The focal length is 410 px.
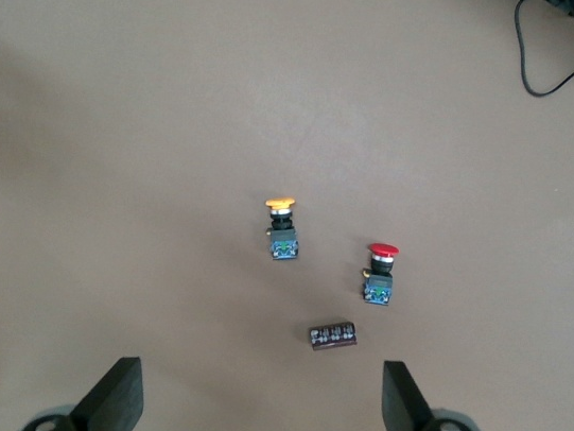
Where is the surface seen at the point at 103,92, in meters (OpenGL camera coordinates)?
(-0.255, 0.170, -0.574)

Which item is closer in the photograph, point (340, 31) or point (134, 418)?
point (134, 418)

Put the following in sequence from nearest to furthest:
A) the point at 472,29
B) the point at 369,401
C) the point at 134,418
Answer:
the point at 134,418, the point at 472,29, the point at 369,401

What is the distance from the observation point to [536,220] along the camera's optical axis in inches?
21.94

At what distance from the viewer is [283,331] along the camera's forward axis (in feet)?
1.93

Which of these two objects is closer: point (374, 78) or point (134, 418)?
point (134, 418)

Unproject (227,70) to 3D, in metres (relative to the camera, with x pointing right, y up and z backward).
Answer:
(-0.081, 0.198, -0.563)

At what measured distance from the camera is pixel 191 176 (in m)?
0.58

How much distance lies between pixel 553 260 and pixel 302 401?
1.338 ft

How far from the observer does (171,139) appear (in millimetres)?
575

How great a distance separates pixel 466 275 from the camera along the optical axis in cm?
56.9

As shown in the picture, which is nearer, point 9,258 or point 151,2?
point 151,2

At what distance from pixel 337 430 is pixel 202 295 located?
0.28 metres

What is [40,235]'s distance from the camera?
1.954 ft

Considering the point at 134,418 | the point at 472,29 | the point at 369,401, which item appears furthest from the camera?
the point at 369,401

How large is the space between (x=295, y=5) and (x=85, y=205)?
1.321 feet

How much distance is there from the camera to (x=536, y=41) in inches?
21.22

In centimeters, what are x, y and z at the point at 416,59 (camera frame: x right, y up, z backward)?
(17.4, 20.9, -54.9)

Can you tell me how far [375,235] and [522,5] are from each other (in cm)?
36.0

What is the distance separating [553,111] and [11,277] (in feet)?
2.63

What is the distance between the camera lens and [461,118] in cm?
55.2

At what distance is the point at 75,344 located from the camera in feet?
1.99

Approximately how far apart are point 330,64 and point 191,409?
534 mm
